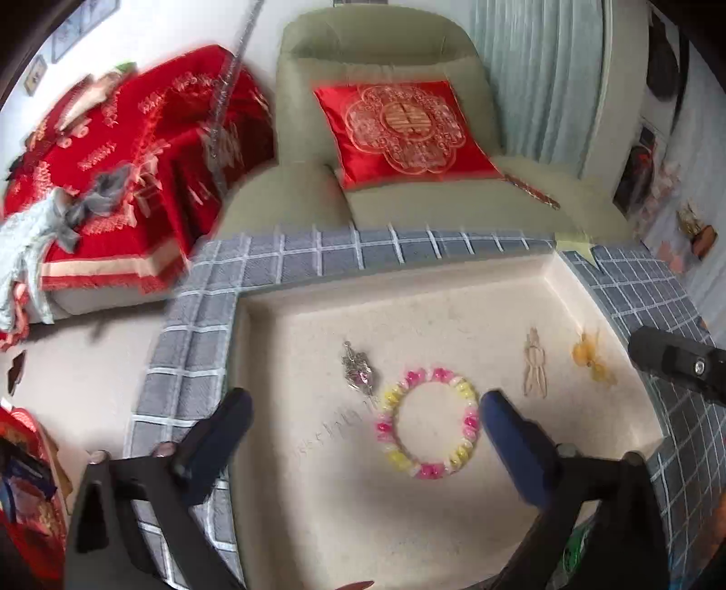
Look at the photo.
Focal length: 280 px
**depth from camera for the spot at pixel (257, 180)**
About 20.3 in.

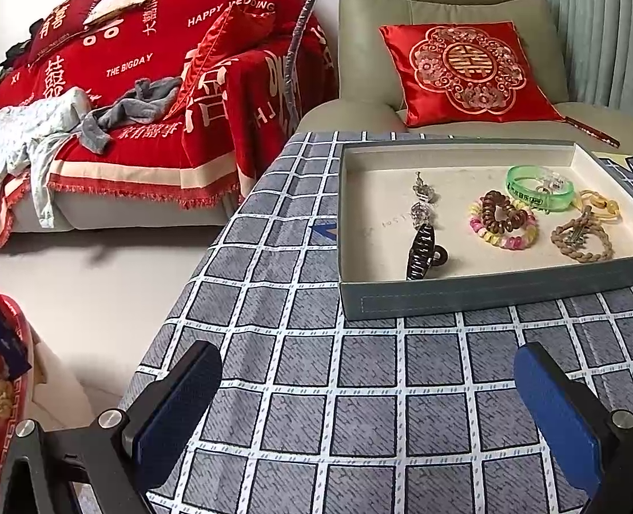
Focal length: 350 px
**depth from camera for the spot at pixel (164, 80)**
About 44.3 in.

